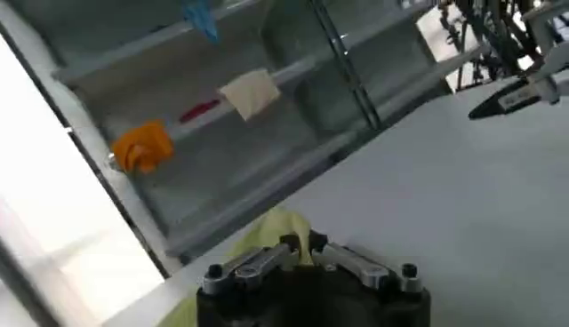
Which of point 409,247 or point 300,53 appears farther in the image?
point 300,53

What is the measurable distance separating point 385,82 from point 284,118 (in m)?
0.712

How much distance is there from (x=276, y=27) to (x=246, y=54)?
20.4cm

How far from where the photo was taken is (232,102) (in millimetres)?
1112

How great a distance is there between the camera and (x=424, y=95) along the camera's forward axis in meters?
1.794

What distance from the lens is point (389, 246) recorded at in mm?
278

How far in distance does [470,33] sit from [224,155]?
192.9 centimetres

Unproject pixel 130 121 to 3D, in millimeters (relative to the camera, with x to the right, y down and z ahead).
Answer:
(-717, -212, 1349)

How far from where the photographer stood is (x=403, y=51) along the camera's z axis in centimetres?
186.3

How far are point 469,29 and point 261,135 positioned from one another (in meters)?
1.711

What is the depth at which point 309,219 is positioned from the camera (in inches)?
17.39

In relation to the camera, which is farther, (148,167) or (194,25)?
(194,25)

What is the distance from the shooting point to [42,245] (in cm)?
140.5

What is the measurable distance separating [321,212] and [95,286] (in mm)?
1535

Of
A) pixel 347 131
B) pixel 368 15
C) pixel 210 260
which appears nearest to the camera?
pixel 210 260

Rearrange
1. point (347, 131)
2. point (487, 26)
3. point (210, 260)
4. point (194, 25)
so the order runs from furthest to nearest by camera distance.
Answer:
1. point (487, 26)
2. point (347, 131)
3. point (194, 25)
4. point (210, 260)

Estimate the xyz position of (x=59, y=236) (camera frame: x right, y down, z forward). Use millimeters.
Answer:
(-1107, 341, 1422)

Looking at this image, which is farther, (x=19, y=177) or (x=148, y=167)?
(x=19, y=177)

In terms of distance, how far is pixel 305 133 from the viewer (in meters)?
1.604

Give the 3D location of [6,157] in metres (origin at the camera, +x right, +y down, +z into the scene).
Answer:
(-1.301, -0.044, 1.360)

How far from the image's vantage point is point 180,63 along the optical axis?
4.616 ft

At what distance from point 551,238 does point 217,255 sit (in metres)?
0.445

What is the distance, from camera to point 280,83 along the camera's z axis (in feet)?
3.951
